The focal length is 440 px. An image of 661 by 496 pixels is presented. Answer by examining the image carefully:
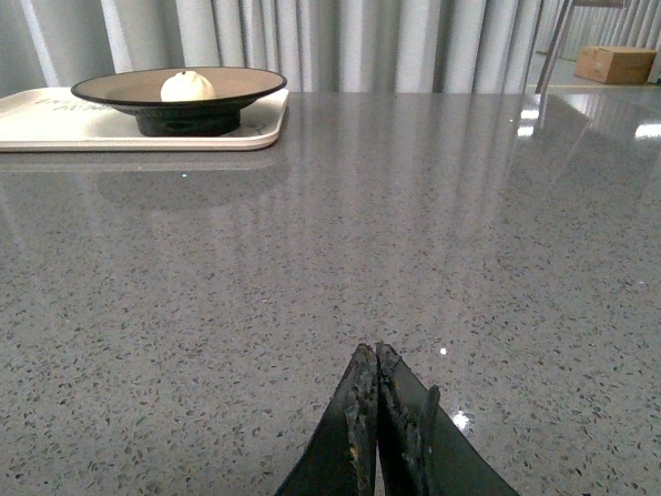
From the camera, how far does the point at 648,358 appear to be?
184mm

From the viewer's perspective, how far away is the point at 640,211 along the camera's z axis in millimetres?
316

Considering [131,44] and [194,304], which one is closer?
[194,304]

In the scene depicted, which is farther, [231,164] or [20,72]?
[20,72]

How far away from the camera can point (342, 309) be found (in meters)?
0.213

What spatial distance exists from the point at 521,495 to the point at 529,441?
21 mm

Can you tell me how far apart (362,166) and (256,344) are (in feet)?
0.791

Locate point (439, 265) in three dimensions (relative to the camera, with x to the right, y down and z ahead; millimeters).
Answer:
(62, 10, 250)

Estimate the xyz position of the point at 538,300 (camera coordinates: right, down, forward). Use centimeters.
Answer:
(10.4, 2.6, 22.1)

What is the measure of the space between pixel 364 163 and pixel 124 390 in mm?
291

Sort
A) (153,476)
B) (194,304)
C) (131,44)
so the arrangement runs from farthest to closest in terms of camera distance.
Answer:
(131,44) > (194,304) > (153,476)

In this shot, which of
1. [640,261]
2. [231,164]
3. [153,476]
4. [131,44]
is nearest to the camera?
[153,476]

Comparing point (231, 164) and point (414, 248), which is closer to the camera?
point (414, 248)

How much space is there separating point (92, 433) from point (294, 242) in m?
0.151

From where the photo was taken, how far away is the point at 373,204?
32.5 cm

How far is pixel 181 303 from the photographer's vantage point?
21.6 centimetres

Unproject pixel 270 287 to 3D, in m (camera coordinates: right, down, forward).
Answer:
(-0.031, 0.021, 0.229)

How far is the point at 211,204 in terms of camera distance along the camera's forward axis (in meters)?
0.321

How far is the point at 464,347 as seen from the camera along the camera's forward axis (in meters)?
0.190

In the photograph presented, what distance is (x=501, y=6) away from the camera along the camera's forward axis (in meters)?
0.641

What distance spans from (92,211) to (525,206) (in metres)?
0.311

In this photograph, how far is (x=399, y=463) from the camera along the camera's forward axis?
0.244ft

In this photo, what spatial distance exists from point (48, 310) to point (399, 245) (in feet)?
0.629
